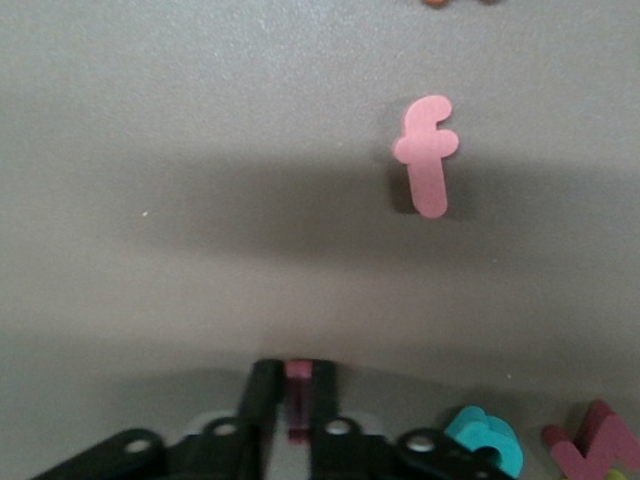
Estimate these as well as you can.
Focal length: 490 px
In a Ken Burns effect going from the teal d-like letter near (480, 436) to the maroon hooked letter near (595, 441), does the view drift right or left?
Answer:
right
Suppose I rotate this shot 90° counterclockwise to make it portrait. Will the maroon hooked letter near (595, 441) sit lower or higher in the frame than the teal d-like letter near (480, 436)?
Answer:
higher
